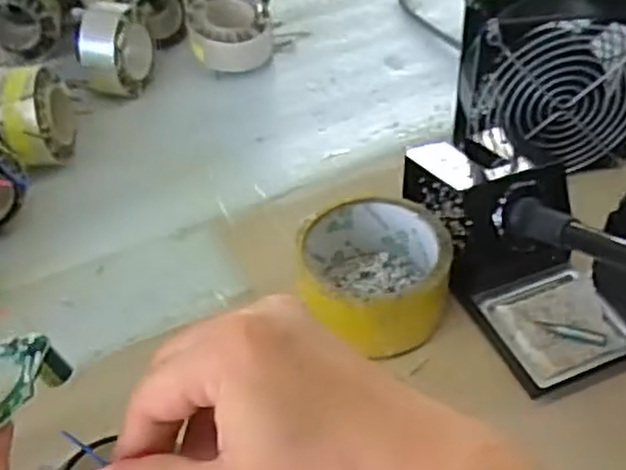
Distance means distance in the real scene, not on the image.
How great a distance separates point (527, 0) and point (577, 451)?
0.908 ft

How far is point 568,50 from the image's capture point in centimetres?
45.8

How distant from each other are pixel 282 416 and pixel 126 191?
0.340 metres

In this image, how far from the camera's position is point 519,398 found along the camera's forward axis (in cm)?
38.6

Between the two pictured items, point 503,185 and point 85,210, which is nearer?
point 503,185

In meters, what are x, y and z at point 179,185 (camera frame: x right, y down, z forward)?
(-0.092, -0.033, 0.544)

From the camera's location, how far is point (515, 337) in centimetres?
39.3

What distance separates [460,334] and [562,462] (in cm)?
9.7

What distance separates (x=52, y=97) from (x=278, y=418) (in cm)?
38.1

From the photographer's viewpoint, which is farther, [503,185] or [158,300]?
[158,300]

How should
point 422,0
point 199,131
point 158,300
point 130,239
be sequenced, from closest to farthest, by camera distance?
point 158,300 < point 130,239 < point 199,131 < point 422,0

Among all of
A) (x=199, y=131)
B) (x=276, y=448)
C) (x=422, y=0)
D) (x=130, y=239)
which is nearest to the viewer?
(x=276, y=448)

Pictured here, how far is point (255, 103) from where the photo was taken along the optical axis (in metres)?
0.608

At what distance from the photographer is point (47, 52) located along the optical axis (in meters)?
0.681

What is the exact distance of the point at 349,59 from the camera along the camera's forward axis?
0.657m

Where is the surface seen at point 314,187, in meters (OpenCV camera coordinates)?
(0.002, -0.031, 0.520)

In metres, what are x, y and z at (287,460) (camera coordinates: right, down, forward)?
(-0.008, 0.073, 0.236)

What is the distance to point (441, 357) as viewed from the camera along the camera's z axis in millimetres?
413

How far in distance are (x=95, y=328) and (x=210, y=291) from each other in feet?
0.223

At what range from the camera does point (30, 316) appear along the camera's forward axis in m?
0.450

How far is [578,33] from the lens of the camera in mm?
478

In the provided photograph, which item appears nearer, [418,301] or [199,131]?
[418,301]

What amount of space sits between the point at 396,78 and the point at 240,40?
128mm
